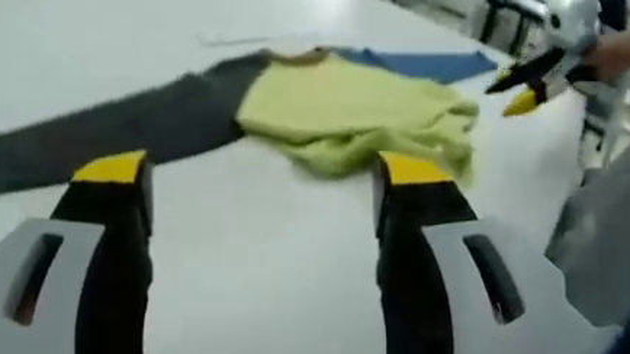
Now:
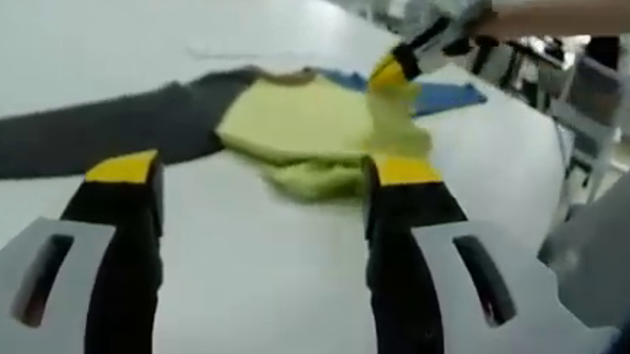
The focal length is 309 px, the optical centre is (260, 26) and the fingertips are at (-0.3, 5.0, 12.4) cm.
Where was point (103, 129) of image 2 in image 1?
[123, 127]
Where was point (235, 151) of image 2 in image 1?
[257, 135]
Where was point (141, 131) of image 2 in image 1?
[160, 125]
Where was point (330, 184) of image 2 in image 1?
[352, 157]
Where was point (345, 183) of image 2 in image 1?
[366, 154]
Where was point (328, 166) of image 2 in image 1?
[348, 140]
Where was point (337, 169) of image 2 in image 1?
[357, 142]
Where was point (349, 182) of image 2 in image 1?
[369, 153]
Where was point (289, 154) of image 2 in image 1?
[307, 133]
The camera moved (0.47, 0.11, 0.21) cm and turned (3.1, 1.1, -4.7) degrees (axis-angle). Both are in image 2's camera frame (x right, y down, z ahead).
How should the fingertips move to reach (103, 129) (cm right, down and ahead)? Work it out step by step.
In image 1: (123, 127)
Lens distortion: too large to triangulate
Depth by eye ≈ 29.3 cm
Right of the camera ≈ -17.1 cm
Down from the camera ≈ 11.3 cm
From the fingertips = (right, down, depth) - fingertips = (-17.1, 11.3, 29.3) - (-0.3, 5.0, 12.4) = (-16.8, 6.3, 16.9) cm
Between the fingers? no
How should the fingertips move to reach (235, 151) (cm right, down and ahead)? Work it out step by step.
In image 1: (257, 135)
Lens distortion: small
Corrected for the turn = (257, 135) rotated by (-3.1, -1.1, 4.7) degrees = (241, 153)
Shift in x = 241 - 235 = 6 px, too small to triangulate
Depth by eye ≈ 31.8 cm
Right of the camera ≈ -2.7 cm
Down from the camera ≈ 13.7 cm
From the fingertips = (right, down, depth) - fingertips = (-2.7, 13.7, 31.8) - (-0.3, 5.0, 12.4) = (-2.4, 8.7, 19.4) cm
Between the fingers? no
